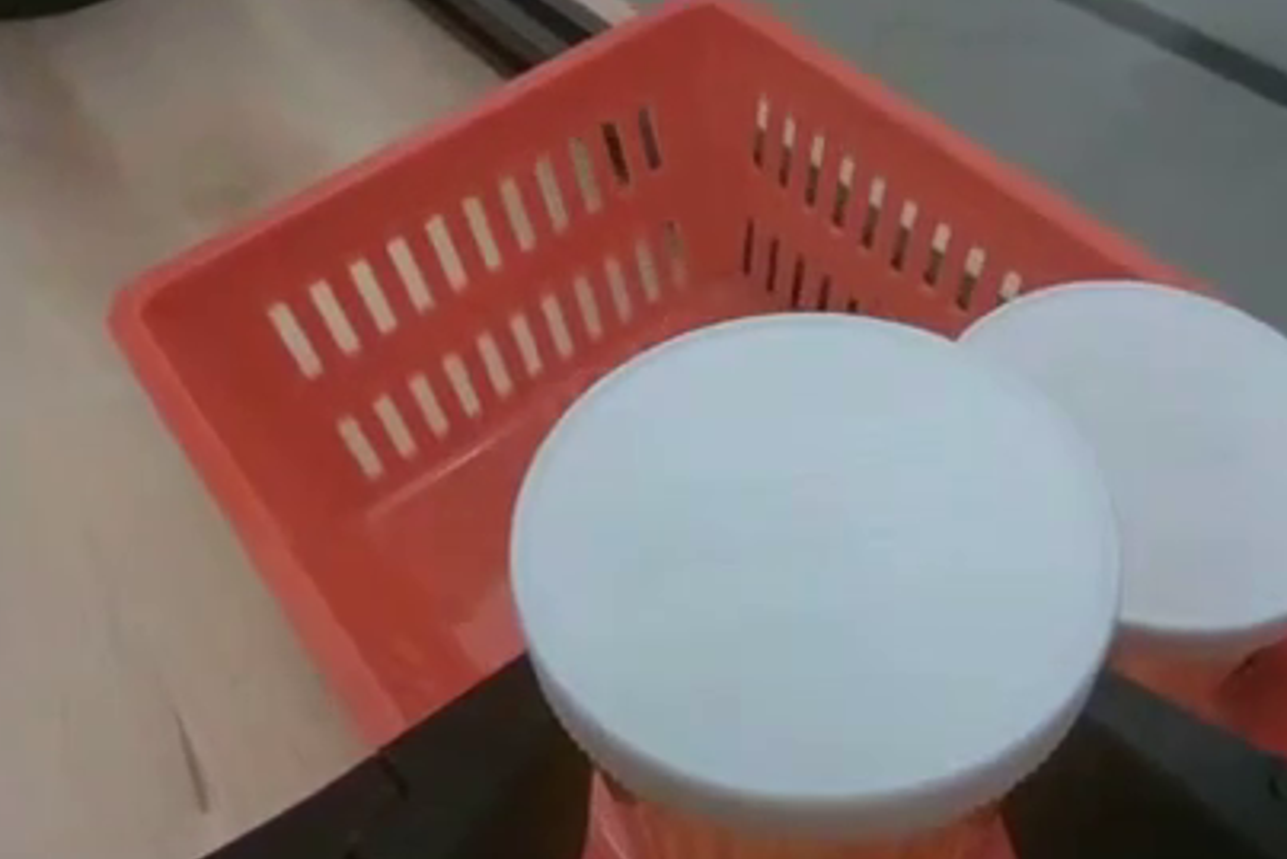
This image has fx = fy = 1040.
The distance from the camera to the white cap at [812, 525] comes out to 7.3 centimetres.
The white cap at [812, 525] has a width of 4.1 centimetres.
